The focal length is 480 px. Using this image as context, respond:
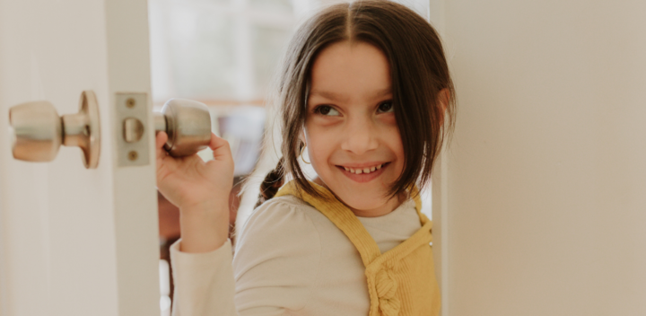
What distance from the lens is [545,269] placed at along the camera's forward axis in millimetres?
703

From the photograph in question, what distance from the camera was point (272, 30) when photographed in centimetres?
475

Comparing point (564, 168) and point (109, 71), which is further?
point (564, 168)

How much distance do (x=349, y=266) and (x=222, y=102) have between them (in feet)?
11.3

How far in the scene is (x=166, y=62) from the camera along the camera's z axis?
12.7 ft

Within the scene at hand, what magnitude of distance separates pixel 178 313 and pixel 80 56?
302mm

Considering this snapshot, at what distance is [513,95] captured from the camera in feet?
2.34

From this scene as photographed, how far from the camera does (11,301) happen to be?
0.67 meters

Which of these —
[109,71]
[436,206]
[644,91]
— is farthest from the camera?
[436,206]

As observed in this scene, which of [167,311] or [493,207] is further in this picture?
[167,311]

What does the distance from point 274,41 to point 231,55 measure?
0.56 meters

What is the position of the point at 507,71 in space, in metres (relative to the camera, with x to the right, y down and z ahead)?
(0.27, -0.13, 0.71)

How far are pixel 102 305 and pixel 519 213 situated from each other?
0.59 meters

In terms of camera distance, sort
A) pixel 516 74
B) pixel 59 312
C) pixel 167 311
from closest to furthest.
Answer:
pixel 59 312 < pixel 516 74 < pixel 167 311

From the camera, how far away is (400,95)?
0.73 m

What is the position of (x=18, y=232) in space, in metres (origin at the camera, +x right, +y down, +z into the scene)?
(-0.39, 0.10, 0.62)

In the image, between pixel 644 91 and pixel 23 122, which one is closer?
pixel 23 122

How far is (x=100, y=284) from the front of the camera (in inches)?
14.2

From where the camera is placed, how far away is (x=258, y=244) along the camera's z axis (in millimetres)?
739

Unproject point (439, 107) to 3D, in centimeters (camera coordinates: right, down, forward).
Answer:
(19, -8, 79)

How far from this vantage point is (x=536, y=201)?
2.31 ft

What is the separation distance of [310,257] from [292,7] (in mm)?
4499

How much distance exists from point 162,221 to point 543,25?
1937 mm
